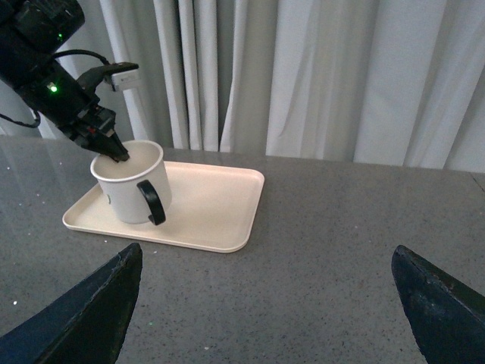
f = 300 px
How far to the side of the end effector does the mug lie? 0.155 m to the left.
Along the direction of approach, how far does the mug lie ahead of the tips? Roughly 0.277 m.
